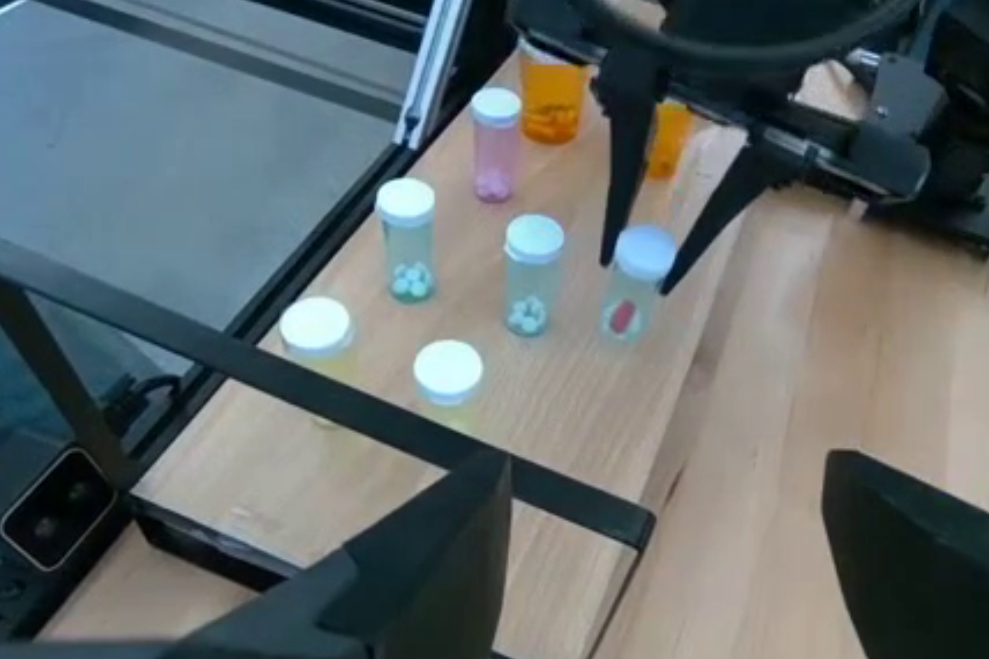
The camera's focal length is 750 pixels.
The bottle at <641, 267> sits 0.323 m from the camera.
